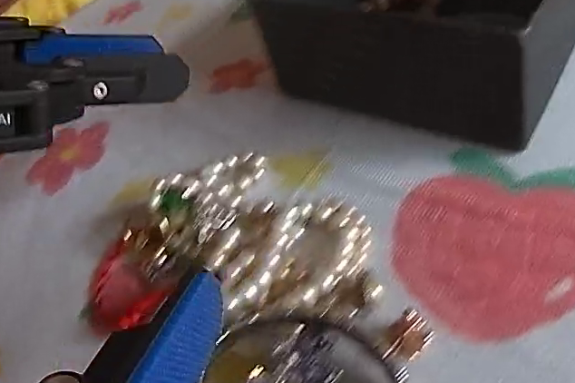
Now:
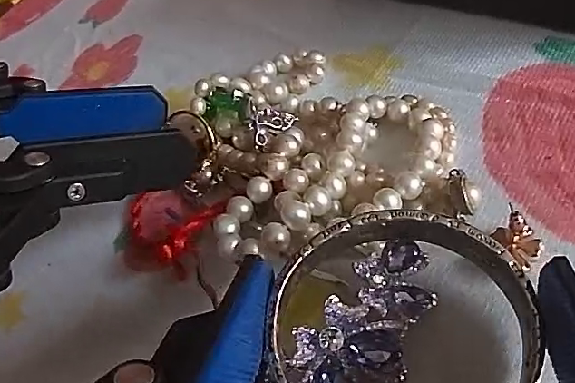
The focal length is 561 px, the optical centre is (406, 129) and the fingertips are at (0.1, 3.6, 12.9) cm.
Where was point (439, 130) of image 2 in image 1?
[354, 233]
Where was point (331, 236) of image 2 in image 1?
[257, 321]
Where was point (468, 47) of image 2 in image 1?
[390, 156]
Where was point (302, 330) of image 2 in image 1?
out of view
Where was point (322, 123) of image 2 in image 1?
[257, 223]
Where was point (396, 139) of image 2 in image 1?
[318, 240]
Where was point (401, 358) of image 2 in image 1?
out of view
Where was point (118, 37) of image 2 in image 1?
[88, 123]
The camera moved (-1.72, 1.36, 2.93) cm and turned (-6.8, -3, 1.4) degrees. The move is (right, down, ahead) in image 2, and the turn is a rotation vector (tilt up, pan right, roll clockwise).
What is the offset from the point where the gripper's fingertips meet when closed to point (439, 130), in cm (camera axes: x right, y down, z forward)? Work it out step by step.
Match in image 1: (354, 233)
Lens distortion: small
Without the rotation = (354, 233) rotated by (6.8, 3, -1.4) degrees = (386, 166)
Parallax in x = 386 - 439 = -53 px
Pixels from centre = 386 - 406 = -20 px
Depth = (focal length * move right - pixels from centre * move ahead) / parallax = (561 * (-1.72) - (-20) * 2.93) / (-53) = (-964.92 - (-58.6)) / (-53) = -906.32 / (-53) = 17.1 cm
Right of the camera = (x - centre x) * depth / focal length = (439 - 406) * 17.1 / 561 = 1.0 cm
Down from the camera = (y - centre y) * depth / focal length = (130 - 129) * 17.1 / 561 = 0.0 cm
From the fingertips = (right, down, depth) - fingertips = (1.0, 0.0, 17.1) - (0.1, 3.6, 12.9) = (0.9, -3.6, 4.2) cm
Between the fingers? no
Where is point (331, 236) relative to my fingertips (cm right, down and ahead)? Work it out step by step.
Match in image 1: (257, 321)
Lens distortion: too large to triangulate
Depth by eye ≈ 12.2 cm
Right of the camera = (x - centre x) * depth / focal length = (331 - 406) * 12.2 / 561 = -1.6 cm
Down from the camera = (y - centre y) * depth / focal length = (236 - 129) * 12.2 / 561 = 2.3 cm
From the fingertips = (right, down, depth) - fingertips = (-1.6, 2.3, 12.2) - (0.1, 3.6, 12.9) = (-1.7, -1.3, -0.7) cm
Between the fingers? maybe
